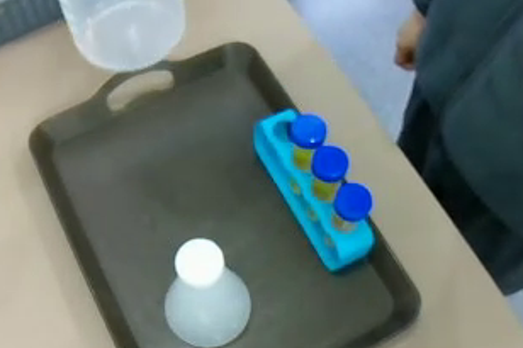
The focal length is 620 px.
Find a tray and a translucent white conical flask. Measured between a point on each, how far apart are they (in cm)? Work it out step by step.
Tray: pixel (150, 167), depth ≈ 67.2 cm
Translucent white conical flask: pixel (206, 304), depth ≈ 52.1 cm
Gap across the image ≈ 15.4 cm
Depth gap = 67.2 - 52.1 = 15.1 cm
Total distance = √(gap across the image² + depth gap²) = √(15.4² + 15.1²) = 21.6 cm
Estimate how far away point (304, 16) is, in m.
2.000
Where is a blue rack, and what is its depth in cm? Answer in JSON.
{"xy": [338, 248], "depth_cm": 58.6}
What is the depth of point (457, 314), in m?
0.625
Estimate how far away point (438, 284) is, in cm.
63.7
